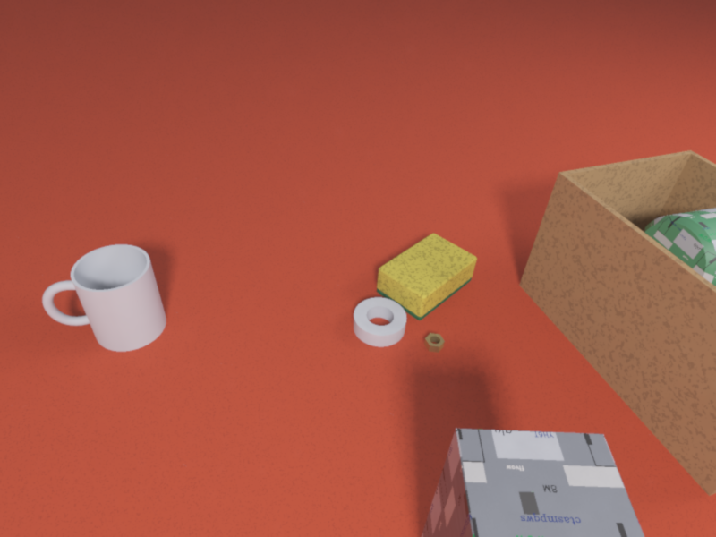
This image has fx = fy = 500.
camera-to-mug at (114, 309) distance:
51 centimeters
spatial distance the nut at (432, 345) to the sponge at (425, 276):
9 centimeters
Euclidean distance the mug at (114, 309) to the point at (512, 529):
42 centimeters
the sponge at (425, 276) vs the point at (512, 529) nearer:
The point at (512, 529)
depth at the nut at (432, 345):
57 centimeters
the point at (371, 208) distance to camera:
79 centimeters
measured depth of the point at (563, 19):
177 centimeters
the point at (567, 188) distance from lens:
55 centimeters
